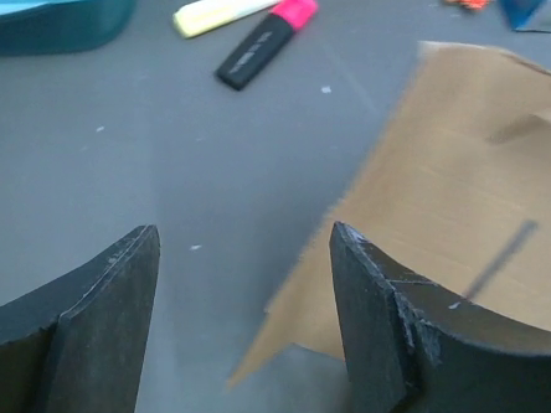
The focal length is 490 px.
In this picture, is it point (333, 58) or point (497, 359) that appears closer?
point (497, 359)

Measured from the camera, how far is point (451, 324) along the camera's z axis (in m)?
0.078

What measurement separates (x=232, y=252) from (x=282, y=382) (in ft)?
0.260

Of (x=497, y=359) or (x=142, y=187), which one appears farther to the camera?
(x=142, y=187)

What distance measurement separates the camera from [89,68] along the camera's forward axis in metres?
0.338

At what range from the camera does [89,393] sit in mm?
87

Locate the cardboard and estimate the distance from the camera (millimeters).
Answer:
(482, 211), 223 millimeters

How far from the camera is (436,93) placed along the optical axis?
7.44 inches

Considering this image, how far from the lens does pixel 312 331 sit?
0.910ft

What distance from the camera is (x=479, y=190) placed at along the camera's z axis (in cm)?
21.8

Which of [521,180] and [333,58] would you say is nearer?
[521,180]

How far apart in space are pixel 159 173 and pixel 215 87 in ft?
0.267

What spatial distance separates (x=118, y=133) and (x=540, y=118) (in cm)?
24.6

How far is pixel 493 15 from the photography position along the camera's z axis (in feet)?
1.433

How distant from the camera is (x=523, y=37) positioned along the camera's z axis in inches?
16.92

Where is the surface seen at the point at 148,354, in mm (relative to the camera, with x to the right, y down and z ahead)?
(-70, 81, 267)

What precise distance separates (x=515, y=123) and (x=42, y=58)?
307 mm

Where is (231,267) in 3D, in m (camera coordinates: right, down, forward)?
(-0.027, 0.037, 0.296)
